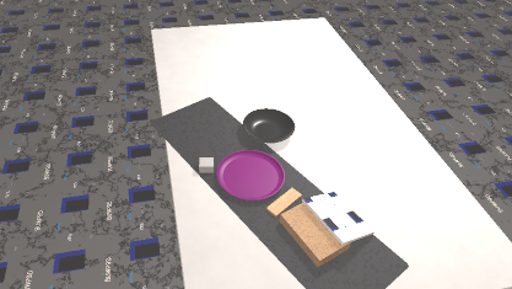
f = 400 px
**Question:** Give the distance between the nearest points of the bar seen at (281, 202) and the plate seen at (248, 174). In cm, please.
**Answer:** Approximately 1.2 cm.

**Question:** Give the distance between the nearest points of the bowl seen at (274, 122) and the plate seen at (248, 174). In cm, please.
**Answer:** Approximately 2.7 cm.

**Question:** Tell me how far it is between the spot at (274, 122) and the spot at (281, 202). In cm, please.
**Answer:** Approximately 28.2 cm.

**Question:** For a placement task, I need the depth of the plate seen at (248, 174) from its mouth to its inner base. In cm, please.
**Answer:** Approximately 0.9 cm.

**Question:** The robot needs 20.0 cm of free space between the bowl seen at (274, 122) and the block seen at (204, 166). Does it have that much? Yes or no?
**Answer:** No.

